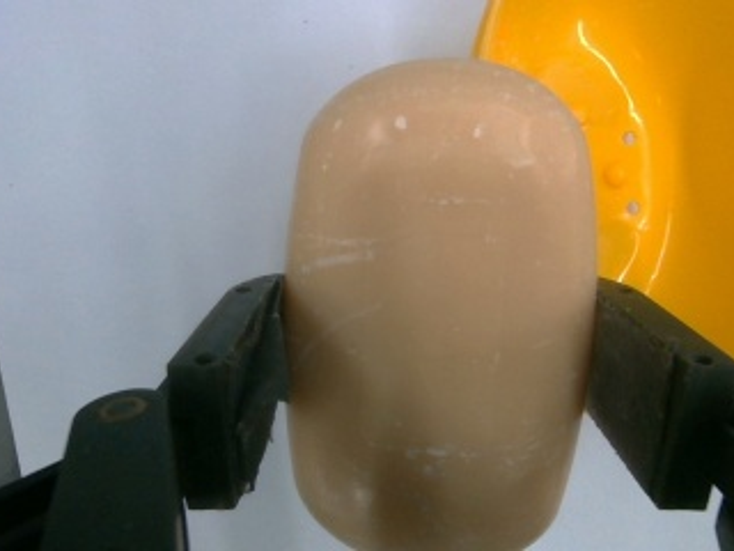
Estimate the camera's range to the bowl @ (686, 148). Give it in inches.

5.2 in

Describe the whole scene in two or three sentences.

A dark two-fingered gripper has its jaws on either side of a smooth, tan, rounded object with light scuff marks. Behind it is a plain white surface, with part of a shiny orange-yellow plastic container with small holes at the upper right.

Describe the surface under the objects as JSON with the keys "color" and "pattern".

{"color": "white", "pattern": "plain"}

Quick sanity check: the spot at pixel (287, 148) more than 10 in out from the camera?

no

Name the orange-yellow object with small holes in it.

A plastic bowl or basket, possibly a colander

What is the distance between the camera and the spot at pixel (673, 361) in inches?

2.6 in

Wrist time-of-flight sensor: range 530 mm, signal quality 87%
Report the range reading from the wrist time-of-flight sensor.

530 mm

